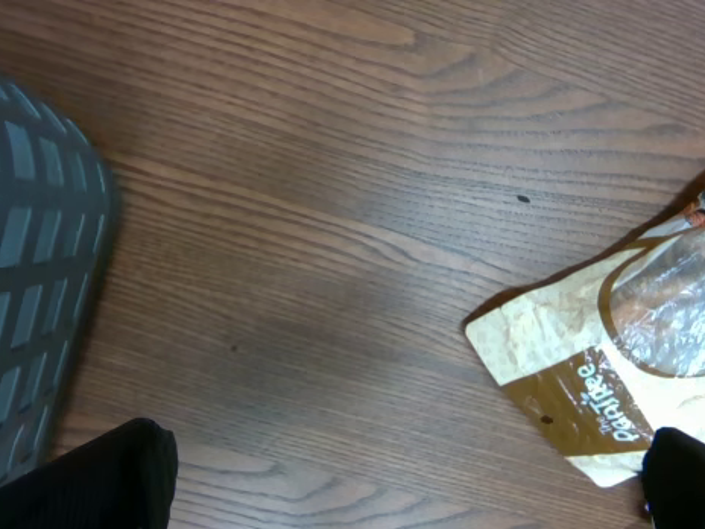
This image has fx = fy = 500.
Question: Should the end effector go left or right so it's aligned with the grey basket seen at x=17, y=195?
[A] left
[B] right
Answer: [A]

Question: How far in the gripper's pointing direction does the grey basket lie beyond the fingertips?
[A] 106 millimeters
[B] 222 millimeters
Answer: [A]

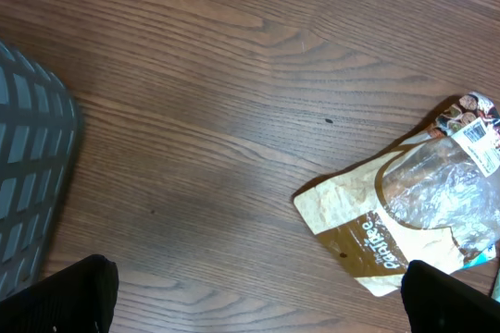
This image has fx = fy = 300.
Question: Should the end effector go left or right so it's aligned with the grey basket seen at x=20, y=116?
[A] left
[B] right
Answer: [A]

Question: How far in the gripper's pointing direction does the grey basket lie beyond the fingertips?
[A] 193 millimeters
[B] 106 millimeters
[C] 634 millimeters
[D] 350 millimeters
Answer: [B]

